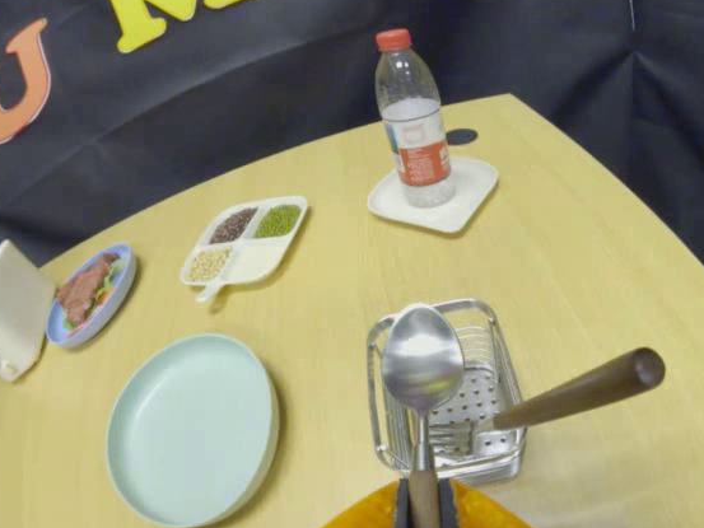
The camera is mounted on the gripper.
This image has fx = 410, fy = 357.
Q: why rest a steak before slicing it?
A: so it keeps more of its juices
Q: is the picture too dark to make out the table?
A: No, the scene is brightly lit and the table is clear.
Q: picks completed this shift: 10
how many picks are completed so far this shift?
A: 10 picks are completed so far.
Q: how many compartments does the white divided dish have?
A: It has four compartments.
Q: From the camera's point of view, is the white coaster near (437,199) more than 100 centimeters away? Answer yes or no.
A: no
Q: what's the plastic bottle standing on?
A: a white square dish
Q: how far away is the pale green plate near (195,429) from the camera in this shot
A: 33.3 centimeters
Q: how far away is the point at (663,85) from the camera in this shot
A: 60.2 centimeters
Q: At what distance from the camera does the point at (546,153) appear?
A: 49.1 centimeters
